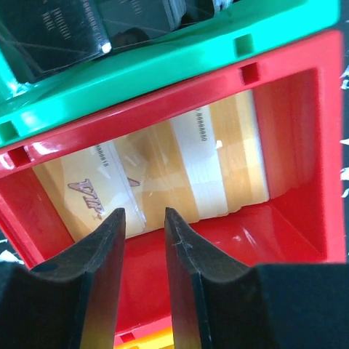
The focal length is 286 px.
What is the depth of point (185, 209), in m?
0.193
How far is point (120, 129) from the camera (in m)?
0.104
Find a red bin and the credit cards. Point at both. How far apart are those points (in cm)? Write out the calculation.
Red bin: at (292, 240), depth: about 16.6 cm
Credit cards: at (154, 175), depth: about 18.2 cm
Offset in the image plane: about 8.9 cm
Depth offset = 18.2 - 16.6 = 1.6 cm
Total distance = sqrt(offset in the image plane^2 + depth offset^2) = sqrt(8.9^2 + 1.6^2) = 9.0 cm
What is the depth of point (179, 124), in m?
0.166
